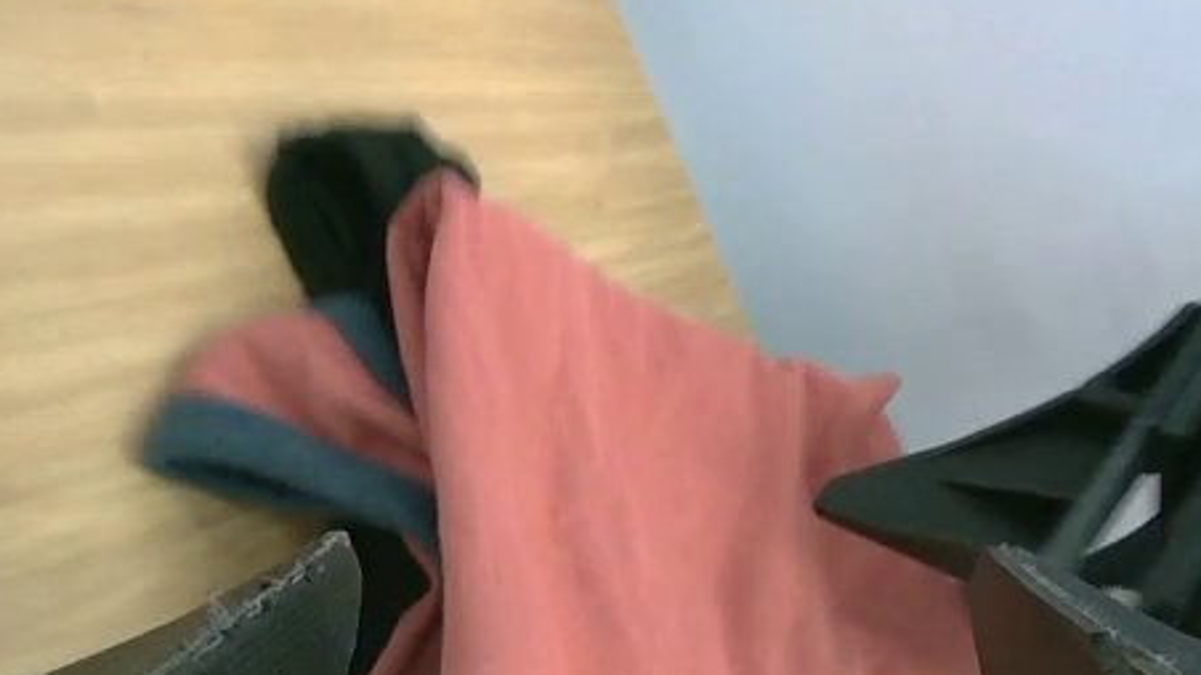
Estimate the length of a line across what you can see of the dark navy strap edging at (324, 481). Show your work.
Physical size ≈ 6.7 cm
Endpoints: (151, 424), (436, 518)
Apparent size = √((436 − 151)² + (518 − 424)²) = 300 px
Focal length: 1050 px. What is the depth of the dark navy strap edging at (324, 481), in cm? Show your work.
Distance from the camera = focal length × physical size / apparent size = 1050 × 6.7 / 300 = 23.4 cm
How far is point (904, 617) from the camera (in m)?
0.323
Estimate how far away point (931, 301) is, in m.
0.454
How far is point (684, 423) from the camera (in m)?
0.309
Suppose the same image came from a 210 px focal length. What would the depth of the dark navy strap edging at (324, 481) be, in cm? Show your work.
Distance from the camera = focal length × physical size / apparent size = 210 × 6.7 / 300 = 4.7 cm
